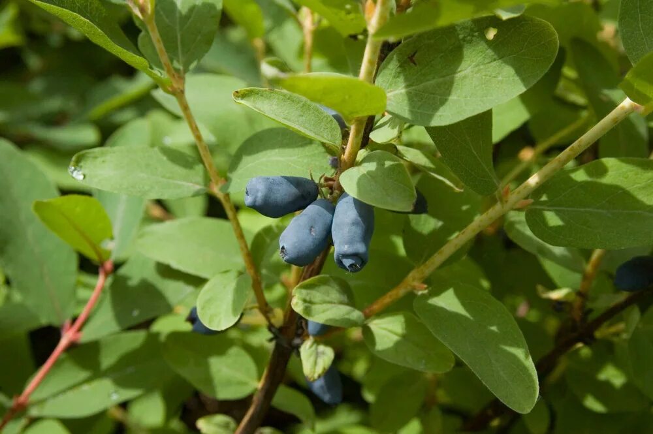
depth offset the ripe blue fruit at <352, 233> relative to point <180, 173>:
-56 mm
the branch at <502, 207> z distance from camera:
266 mm
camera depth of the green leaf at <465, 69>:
242 mm
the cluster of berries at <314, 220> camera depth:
245 mm
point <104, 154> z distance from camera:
292 mm
